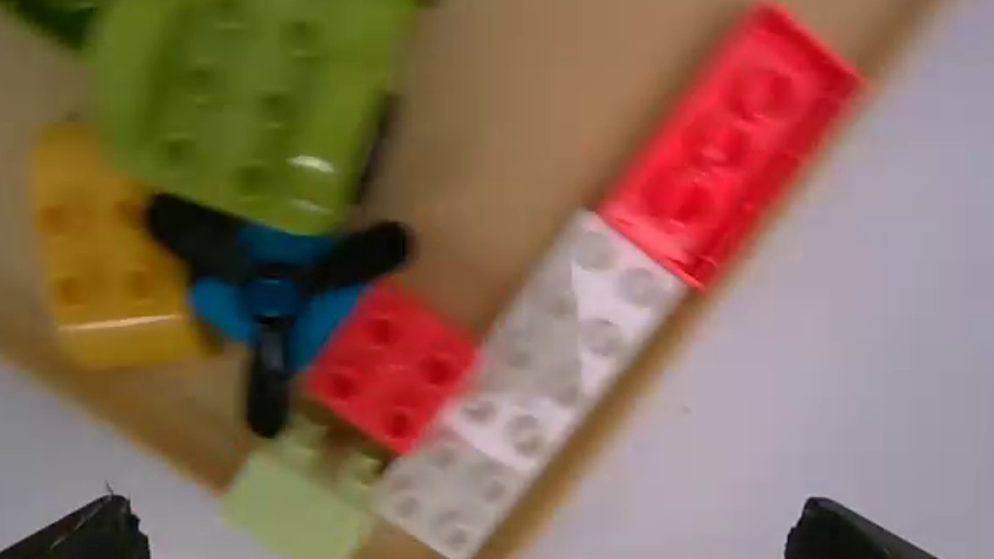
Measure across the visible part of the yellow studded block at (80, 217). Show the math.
Actual size: about 5.9 cm
Endpoints: (42, 133), (149, 365)
Size in pixels = sqrt((149 - 42)^2 + (365 - 133)^2) = 255 px
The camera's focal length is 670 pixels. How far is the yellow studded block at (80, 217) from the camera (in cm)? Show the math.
Distance = focal length * actual size / size in pixels = 670 * 5.9 / 255 = 15.5 cm
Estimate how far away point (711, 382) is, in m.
0.19
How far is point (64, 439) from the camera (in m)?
0.18
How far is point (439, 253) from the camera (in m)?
0.18
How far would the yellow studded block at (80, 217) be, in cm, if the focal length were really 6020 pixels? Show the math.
Distance = focal length * actual size / size in pixels = 6020 * 5.9 / 255 = 139.3 cm
